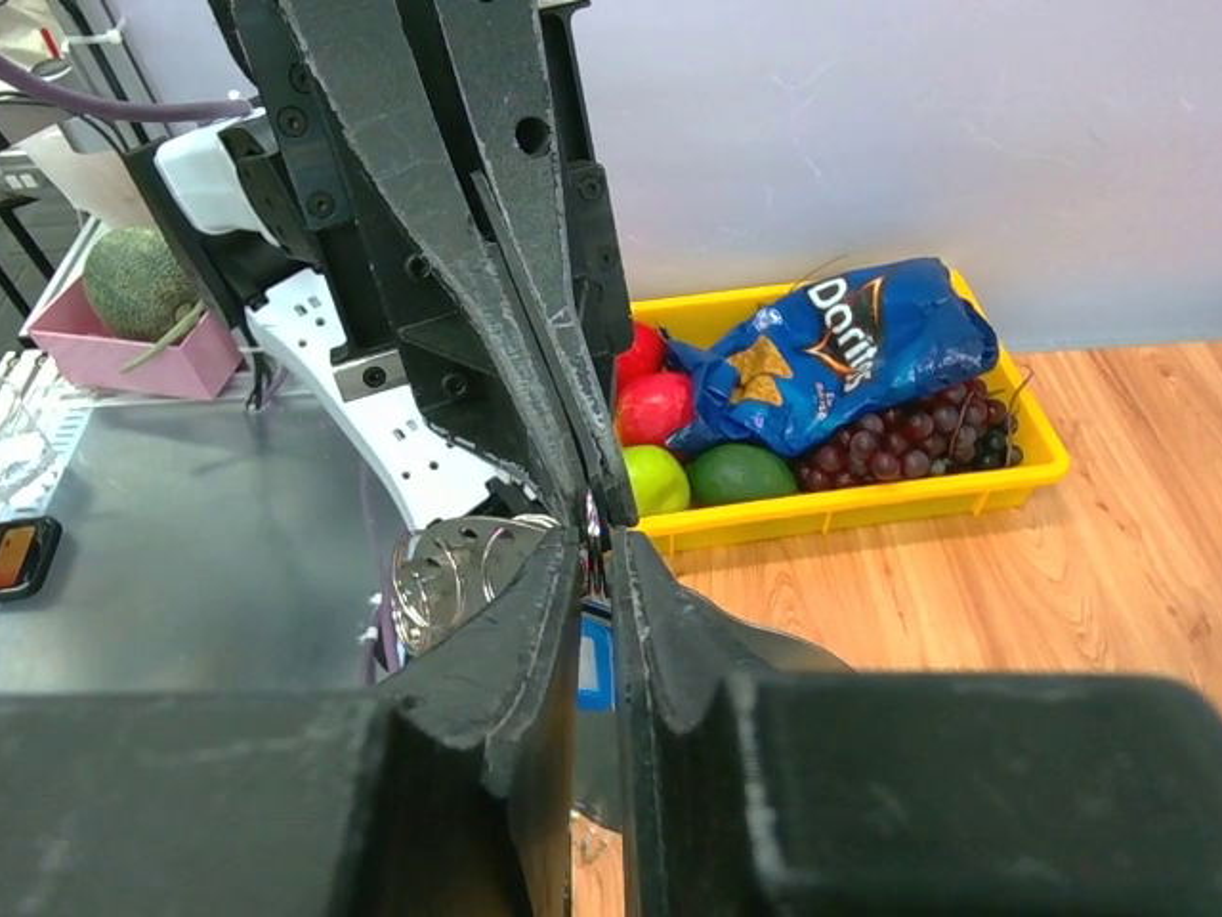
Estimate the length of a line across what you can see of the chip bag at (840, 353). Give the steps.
Physical size: about 22.7 cm
Endpoints: (695, 413), (967, 301)
Apparent size = sqrt((967 - 695)^2 + (413 - 301)^2) = 294 px
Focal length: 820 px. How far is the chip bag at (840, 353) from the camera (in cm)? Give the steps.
Depth = focal length * physical size / apparent size = 820 * 22.7 / 294 = 63.3 cm
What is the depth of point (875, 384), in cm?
61.9
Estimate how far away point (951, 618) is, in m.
0.609
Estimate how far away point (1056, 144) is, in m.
0.669
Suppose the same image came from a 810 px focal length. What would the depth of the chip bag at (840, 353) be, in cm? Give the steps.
Depth = focal length * physical size / apparent size = 810 * 22.7 / 294 = 62.5 cm
